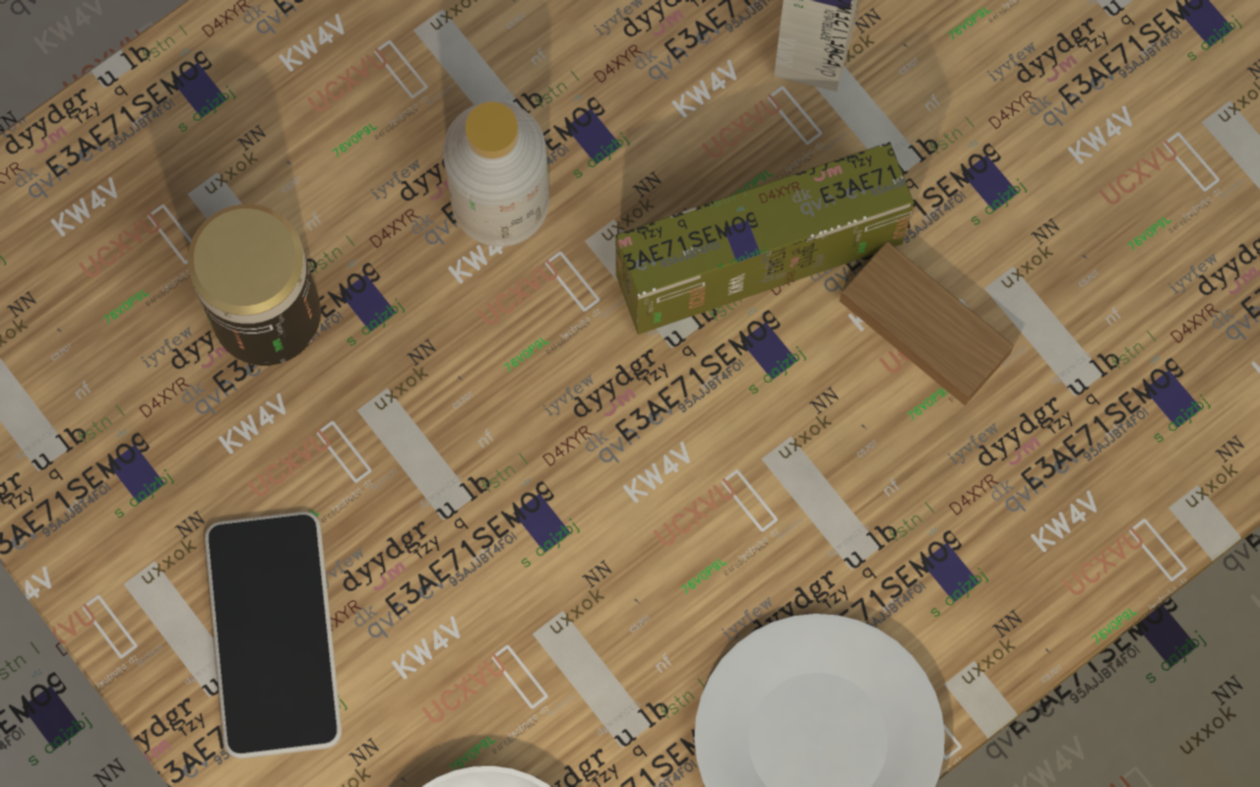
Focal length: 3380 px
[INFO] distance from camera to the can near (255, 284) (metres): 1.9
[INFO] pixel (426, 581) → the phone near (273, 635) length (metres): 0.1
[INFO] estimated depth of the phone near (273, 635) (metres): 2.0
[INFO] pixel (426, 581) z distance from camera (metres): 2.0
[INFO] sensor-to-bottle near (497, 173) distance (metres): 1.9
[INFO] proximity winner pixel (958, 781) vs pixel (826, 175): pixel (826, 175)
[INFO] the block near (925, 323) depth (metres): 2.0
